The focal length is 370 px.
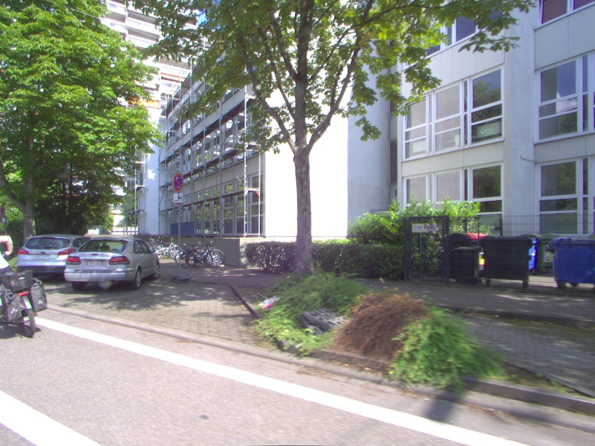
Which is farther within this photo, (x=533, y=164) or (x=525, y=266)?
(x=533, y=164)

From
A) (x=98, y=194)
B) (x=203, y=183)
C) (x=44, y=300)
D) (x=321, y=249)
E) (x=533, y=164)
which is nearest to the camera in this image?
(x=44, y=300)

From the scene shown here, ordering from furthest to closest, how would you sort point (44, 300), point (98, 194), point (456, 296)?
point (98, 194), point (456, 296), point (44, 300)

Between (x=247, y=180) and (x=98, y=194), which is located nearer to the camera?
(x=247, y=180)

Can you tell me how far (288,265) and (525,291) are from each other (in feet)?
23.7

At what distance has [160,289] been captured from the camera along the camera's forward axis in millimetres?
10256

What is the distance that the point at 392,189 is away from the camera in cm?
2064

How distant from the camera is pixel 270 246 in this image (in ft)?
44.5

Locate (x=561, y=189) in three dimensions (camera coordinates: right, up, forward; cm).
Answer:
(1159, 142, 1639)

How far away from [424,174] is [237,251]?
9616mm

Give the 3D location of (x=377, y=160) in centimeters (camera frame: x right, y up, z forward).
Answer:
(443, 330, 2040)

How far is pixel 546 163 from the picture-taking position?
15015 mm

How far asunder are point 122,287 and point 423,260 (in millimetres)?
9281

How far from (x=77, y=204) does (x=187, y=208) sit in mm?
8059

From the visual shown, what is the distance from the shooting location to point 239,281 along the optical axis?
11.7m

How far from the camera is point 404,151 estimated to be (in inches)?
750

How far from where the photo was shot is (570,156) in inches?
560

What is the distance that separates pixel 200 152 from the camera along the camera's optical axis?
26.0 metres

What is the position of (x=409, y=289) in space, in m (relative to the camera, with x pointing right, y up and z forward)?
(3.05, -1.76, 10.03)

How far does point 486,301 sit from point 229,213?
41.2 feet

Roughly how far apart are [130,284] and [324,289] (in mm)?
6971

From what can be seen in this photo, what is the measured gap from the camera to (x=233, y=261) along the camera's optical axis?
54.8 ft

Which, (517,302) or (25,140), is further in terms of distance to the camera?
(25,140)
